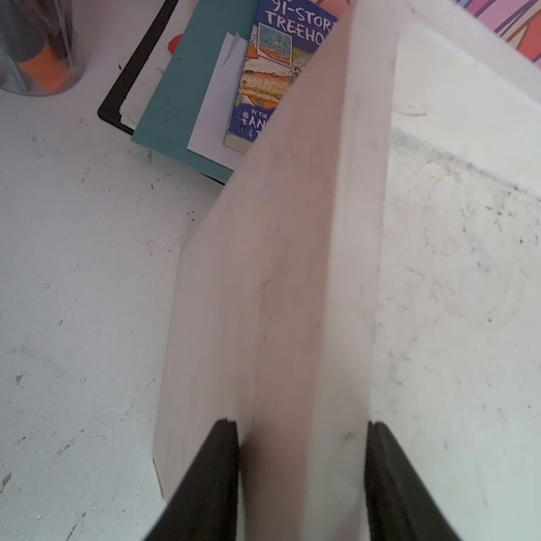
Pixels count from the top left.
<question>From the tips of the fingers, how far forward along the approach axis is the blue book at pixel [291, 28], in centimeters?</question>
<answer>Something like 37.0 cm.</answer>
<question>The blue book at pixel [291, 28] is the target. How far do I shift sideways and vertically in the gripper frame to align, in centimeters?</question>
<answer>Shift 2.1 cm to the left and 13.1 cm up.</answer>
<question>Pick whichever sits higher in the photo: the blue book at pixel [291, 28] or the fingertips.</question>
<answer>In the photo, the blue book at pixel [291, 28] appears higher than the fingertips.</answer>
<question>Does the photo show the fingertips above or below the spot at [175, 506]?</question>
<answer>In the photo, the fingertips are above the spot at [175, 506].</answer>
